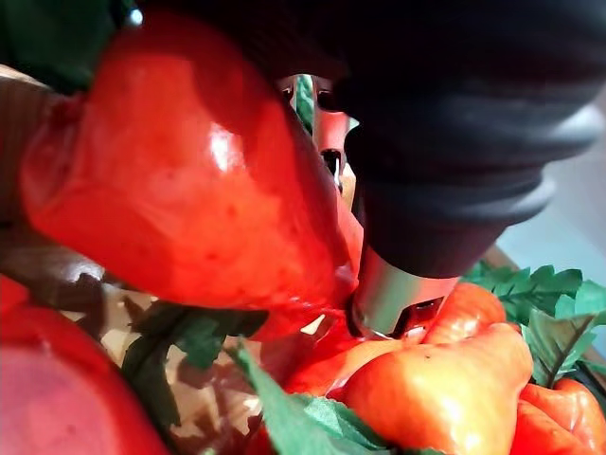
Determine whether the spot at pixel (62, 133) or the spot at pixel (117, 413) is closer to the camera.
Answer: spot at pixel (62, 133)
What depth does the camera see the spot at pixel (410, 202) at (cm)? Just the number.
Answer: 6.4
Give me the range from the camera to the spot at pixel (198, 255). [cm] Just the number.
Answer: 6.1
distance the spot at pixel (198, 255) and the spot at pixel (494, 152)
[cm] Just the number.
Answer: 6.1
